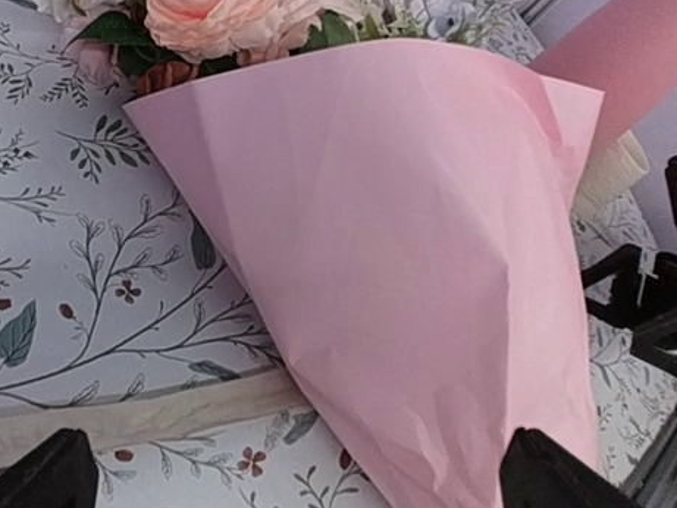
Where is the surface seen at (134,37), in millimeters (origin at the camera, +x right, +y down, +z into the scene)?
(-105, -111, 226)

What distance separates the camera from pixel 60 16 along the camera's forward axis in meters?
0.218

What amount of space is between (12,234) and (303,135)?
150 millimetres

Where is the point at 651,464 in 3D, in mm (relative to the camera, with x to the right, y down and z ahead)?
(332, 228, 432)

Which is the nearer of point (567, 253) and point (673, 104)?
point (567, 253)

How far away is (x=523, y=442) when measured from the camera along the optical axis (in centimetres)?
9.3

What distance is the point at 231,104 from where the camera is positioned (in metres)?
0.179

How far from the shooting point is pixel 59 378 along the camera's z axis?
19.4cm

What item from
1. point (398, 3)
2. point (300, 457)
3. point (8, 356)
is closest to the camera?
point (8, 356)

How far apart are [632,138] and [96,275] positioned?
62.8 centimetres

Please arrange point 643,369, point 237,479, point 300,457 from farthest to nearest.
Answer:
point 643,369 > point 300,457 > point 237,479

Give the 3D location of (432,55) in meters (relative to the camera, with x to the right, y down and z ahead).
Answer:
(0.037, -0.075, 0.177)

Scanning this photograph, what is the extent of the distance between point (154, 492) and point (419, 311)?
0.140 m

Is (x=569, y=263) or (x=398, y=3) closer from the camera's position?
(x=569, y=263)

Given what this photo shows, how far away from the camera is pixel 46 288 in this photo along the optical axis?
0.676 feet

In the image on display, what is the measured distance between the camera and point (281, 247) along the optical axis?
0.197 m

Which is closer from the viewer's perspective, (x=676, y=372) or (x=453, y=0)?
(x=676, y=372)

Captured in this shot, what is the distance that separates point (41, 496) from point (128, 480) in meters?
0.139

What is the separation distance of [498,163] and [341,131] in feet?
0.215

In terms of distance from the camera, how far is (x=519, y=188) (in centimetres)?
19.8

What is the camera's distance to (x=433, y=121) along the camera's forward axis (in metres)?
0.176

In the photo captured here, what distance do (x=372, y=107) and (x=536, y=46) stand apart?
2.459 feet

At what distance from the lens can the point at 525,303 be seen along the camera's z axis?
19.7cm
